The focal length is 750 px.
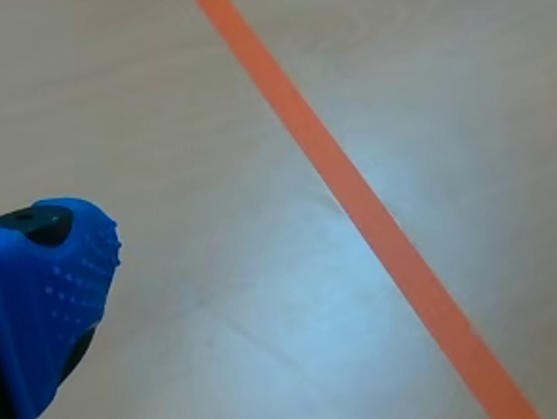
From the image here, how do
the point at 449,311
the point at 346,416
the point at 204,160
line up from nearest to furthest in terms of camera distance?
the point at 346,416 → the point at 449,311 → the point at 204,160

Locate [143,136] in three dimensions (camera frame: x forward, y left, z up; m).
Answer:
(0.403, 0.070, 0.039)

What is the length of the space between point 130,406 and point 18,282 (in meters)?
0.239

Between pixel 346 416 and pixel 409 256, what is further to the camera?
pixel 409 256

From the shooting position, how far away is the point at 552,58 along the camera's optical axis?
1.459ft

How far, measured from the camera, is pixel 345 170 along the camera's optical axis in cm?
39.2

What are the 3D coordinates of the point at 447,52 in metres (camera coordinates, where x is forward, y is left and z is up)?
(0.446, -0.103, 0.096)

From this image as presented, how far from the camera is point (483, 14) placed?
0.467 metres

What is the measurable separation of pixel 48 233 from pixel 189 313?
0.816 ft

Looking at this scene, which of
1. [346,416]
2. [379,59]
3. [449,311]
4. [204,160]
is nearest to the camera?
[346,416]

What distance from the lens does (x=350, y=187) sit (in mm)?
385

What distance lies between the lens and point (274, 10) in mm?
464

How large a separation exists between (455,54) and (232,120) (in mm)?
144

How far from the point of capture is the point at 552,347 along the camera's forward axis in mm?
334

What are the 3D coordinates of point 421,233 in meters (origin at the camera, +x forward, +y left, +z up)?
(0.369, -0.071, -0.012)

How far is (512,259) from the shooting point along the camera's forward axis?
36.0 centimetres

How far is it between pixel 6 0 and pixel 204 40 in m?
0.123

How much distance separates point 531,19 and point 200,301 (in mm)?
283

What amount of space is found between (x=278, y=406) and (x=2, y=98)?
228 mm

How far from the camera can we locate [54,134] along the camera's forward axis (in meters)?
0.402

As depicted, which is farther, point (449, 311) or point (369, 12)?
point (369, 12)

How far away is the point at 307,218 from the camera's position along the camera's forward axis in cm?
37.4

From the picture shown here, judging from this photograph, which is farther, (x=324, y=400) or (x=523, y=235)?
(x=523, y=235)
